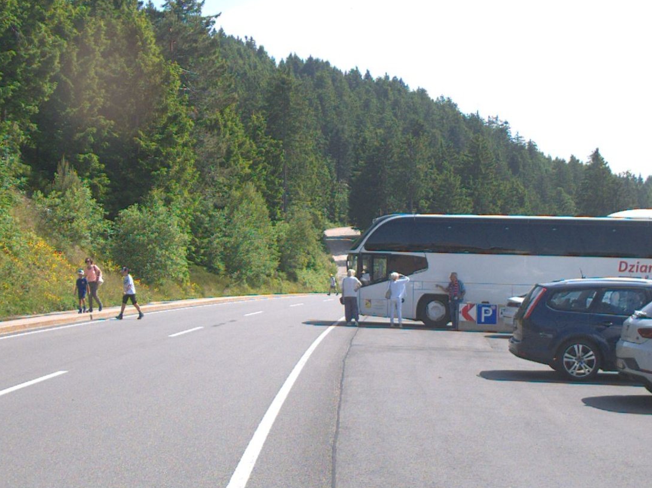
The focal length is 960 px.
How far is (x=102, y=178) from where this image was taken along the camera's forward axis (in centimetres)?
5307

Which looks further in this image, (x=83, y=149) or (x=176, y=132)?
(x=176, y=132)

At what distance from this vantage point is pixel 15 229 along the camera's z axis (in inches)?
1439

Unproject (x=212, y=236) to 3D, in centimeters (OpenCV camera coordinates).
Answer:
(-783, -50, 6640)

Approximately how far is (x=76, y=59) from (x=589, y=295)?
48518 millimetres

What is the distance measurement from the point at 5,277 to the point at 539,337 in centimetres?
2116

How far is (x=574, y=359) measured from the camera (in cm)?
1494

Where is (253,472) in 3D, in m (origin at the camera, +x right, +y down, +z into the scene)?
(-0.55, 1.66, 7.28)

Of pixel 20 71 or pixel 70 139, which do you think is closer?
pixel 20 71

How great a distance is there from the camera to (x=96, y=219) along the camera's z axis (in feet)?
163

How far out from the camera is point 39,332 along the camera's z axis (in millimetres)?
22523

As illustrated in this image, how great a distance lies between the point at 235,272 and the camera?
218ft

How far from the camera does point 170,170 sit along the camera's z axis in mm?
57107

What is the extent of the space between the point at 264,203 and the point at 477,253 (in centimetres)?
4639

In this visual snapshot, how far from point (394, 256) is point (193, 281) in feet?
102

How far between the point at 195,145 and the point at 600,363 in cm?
5747

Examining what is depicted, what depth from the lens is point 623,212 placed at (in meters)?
29.7

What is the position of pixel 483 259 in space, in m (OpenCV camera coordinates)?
(4.83, 0.47, 30.14)

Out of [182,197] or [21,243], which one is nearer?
[21,243]

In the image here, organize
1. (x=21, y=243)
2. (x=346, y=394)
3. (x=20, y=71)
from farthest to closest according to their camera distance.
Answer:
(x=20, y=71) → (x=21, y=243) → (x=346, y=394)

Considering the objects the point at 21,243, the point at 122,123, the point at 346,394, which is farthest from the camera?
the point at 122,123

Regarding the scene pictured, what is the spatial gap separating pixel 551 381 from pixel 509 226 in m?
16.0

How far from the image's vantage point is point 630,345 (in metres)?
12.4
